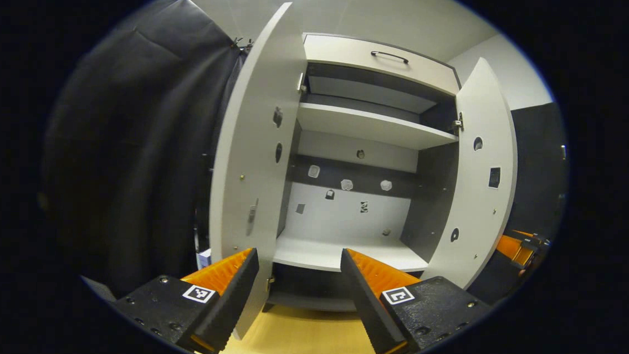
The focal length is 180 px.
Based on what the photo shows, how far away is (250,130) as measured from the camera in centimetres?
17.3

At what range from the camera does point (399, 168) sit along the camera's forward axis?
654 millimetres

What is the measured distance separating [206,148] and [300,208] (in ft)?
1.687

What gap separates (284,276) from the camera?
1.819 feet

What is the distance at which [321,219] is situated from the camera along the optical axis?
2.233 ft

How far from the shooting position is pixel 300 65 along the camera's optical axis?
32.5 centimetres

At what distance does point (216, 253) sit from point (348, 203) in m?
0.578

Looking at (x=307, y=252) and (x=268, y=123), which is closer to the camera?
(x=268, y=123)

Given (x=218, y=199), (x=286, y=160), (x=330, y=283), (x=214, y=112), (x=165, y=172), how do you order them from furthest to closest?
(x=214, y=112) → (x=330, y=283) → (x=165, y=172) → (x=286, y=160) → (x=218, y=199)

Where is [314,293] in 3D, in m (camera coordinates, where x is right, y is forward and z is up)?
(0.008, 0.475, -0.444)

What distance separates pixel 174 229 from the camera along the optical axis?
0.523m

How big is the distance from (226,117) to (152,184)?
542 millimetres

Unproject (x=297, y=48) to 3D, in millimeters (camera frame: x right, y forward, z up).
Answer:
(-28, 269, 297)

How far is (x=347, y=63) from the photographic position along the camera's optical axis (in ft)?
1.305

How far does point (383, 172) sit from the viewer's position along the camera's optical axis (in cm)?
65.9

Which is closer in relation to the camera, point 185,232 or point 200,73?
point 200,73

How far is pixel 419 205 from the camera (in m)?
0.575

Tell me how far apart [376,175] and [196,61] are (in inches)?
35.98

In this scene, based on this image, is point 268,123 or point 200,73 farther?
point 200,73

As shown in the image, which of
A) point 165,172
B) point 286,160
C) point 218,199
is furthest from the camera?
point 165,172

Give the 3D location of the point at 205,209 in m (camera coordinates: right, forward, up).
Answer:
(-0.509, 0.705, -0.178)

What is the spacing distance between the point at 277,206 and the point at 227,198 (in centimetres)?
21.7

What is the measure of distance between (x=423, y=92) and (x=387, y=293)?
0.621m
